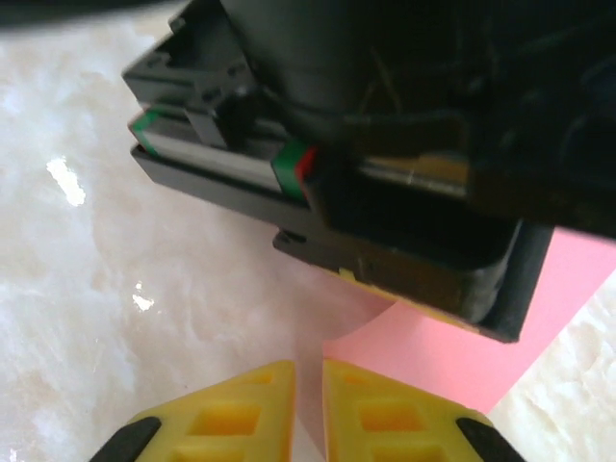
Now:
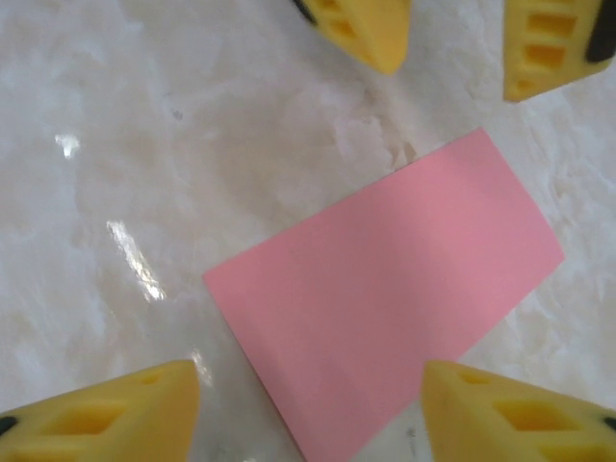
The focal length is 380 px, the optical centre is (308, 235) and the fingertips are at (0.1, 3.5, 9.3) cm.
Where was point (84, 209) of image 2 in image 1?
[103, 246]
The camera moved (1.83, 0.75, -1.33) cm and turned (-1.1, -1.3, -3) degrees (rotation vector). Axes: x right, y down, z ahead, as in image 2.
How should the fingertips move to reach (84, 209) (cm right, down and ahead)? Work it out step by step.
Same point in image 1: (103, 246)
Lens distortion: small
With the camera's turn undone = (103, 246) rotated by (1.1, 1.3, 3) degrees = (114, 228)
Shift in x = 114 - 84 = 30 px
Pixels from centre = 114 - 308 = -194 px
Depth = (focal length * move right - pixels from centre * move ahead) / shift = (380 * 1.83 - (-194) * (-1.33)) / 30 = (695.4 - 258.02) / 30 = 437.38 / 30 = 14.6 cm
Right of the camera = (x - centre x) * depth / focal length = (84 - 308) * 14.6 / 380 = -8.6 cm
Down from the camera = (y - centre y) * depth / focal length = (209 - 235) * 14.6 / 380 = -1.0 cm
From the fingertips = (right, down, depth) - fingertips = (-8.6, -1.0, 14.6) - (0.1, 3.5, 9.3) = (-8.7, -4.5, 5.3) cm
If I closed now, would that point be between the fingertips? no
